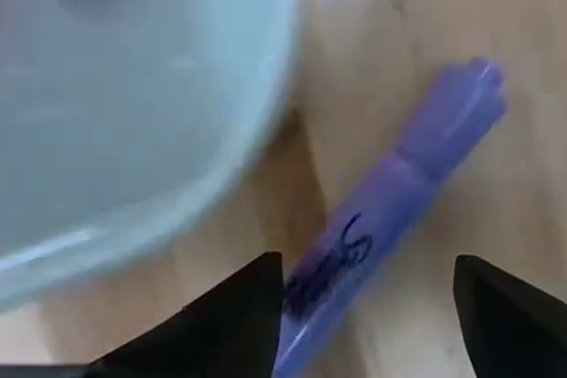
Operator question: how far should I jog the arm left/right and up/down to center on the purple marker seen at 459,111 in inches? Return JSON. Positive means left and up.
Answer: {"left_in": -0.8, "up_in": 1.5}
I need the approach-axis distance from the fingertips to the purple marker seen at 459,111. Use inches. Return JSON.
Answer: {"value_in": 0.6}
